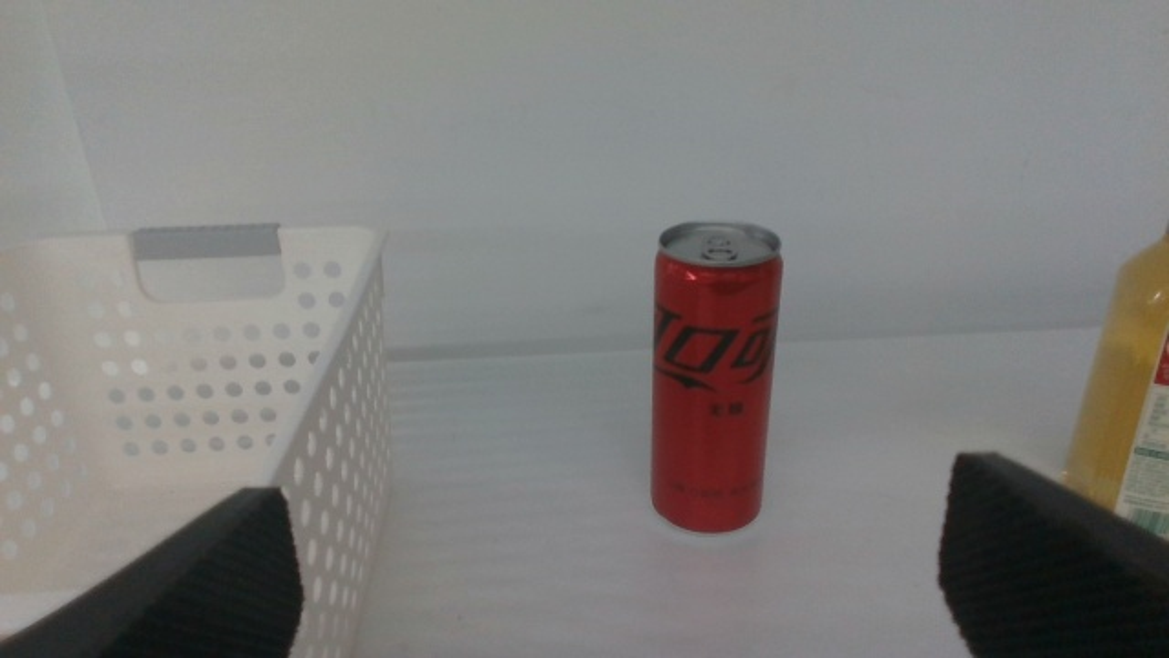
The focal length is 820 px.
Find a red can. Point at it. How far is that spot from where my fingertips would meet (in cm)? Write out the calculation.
Where the fingertips would meet: pixel (619, 532), depth ~ 11.9 cm
Red can: pixel (718, 373), depth ~ 35.4 cm
Ahead = object depth - fingertip depth = 35.4 - 11.9 = 23.5 cm
Right of the fingertips ~ 5.0 cm
Down from the fingertips ~ -1.1 cm
Total distance = sqrt(ahead**2 + right**2 + down**2) = sqrt(23.5**2 + 5.0**2 + (-1.1)**2) = 24.1 cm
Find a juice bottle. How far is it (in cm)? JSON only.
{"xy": [1131, 395], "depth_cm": 36.8}
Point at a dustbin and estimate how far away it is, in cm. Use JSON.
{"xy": [183, 421], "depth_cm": 42.7}
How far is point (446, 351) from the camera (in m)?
0.62
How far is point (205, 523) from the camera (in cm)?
10.2
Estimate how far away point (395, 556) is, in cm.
39.8
